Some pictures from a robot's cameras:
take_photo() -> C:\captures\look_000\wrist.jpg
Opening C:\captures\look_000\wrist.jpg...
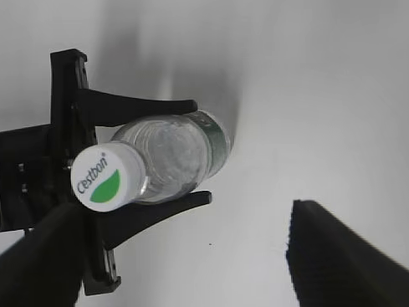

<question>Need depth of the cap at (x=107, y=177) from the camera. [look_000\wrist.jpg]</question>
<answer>7.5 in.</answer>
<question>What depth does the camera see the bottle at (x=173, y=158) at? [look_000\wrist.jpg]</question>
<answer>9.5 in.</answer>
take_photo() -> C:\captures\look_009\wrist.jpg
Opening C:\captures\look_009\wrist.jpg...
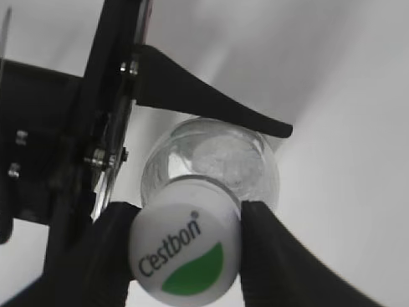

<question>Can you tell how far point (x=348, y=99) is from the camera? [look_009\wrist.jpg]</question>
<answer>10.6 in.</answer>
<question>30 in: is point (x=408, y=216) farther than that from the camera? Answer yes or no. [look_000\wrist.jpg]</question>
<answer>No.</answer>
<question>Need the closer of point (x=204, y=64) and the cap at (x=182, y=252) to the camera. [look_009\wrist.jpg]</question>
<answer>The cap at (x=182, y=252).</answer>
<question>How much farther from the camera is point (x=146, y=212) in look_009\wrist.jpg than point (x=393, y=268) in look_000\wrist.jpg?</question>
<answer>1.0 in.</answer>
